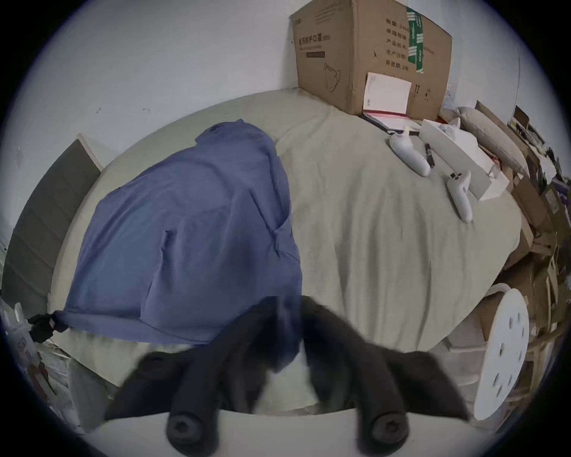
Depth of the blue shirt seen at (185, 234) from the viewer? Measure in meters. Close to 0.206 meters.
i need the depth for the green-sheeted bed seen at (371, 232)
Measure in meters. It's 0.208 meters away.
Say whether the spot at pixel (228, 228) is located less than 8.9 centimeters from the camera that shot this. No
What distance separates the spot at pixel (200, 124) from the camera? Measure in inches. Maybe 21.3 inches.
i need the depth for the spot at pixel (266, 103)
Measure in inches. 23.1 inches, roughly.
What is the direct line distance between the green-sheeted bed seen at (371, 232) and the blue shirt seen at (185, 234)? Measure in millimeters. 252 millimeters
